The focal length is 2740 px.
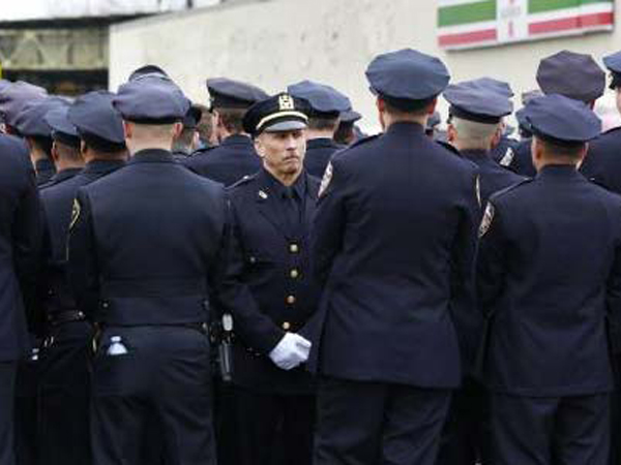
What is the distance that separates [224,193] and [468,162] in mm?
971

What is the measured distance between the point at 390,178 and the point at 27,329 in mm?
1763

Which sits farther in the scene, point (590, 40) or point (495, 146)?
point (590, 40)

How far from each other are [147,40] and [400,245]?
3697 cm

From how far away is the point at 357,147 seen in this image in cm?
1018

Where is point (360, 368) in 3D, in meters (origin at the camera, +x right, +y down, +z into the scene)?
(0.18, 0.50, 9.99)

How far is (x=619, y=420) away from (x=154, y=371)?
233cm

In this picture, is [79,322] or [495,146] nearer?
[79,322]

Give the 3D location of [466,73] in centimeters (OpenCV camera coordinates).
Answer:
(169, -172, 2975)

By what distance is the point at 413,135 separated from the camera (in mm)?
10164

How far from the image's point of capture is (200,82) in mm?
42989

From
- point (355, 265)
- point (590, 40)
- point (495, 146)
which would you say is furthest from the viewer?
point (590, 40)

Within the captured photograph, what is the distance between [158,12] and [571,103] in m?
45.9

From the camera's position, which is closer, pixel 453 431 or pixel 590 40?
pixel 453 431

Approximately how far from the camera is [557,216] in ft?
33.8

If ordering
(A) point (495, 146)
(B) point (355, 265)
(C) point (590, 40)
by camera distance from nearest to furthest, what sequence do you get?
1. (B) point (355, 265)
2. (A) point (495, 146)
3. (C) point (590, 40)

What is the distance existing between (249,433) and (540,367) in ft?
5.16

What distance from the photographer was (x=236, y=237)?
37.1 ft

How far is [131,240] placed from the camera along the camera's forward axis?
1002cm

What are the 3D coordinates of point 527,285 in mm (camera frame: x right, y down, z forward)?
(815, 200, 10308)

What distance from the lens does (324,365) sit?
10200mm

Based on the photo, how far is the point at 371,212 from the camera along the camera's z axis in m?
9.96

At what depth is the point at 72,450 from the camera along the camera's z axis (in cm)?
1150
